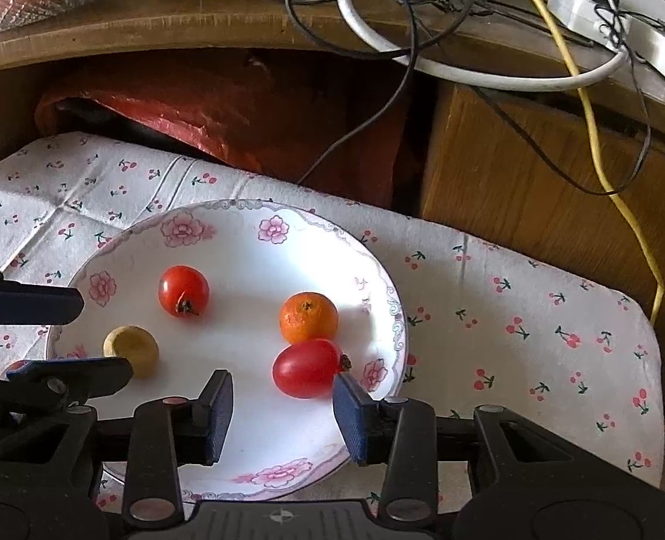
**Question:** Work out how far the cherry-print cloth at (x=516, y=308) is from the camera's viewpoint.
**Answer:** 0.259 meters

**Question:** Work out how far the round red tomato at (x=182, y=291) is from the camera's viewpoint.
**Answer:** 0.223 meters

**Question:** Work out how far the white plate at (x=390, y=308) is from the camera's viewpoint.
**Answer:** 0.222 meters

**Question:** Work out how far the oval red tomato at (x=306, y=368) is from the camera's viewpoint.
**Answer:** 0.196 meters

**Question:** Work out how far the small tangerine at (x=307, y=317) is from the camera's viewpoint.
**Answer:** 0.217 meters

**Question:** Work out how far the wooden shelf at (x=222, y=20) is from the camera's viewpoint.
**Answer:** 0.215 meters

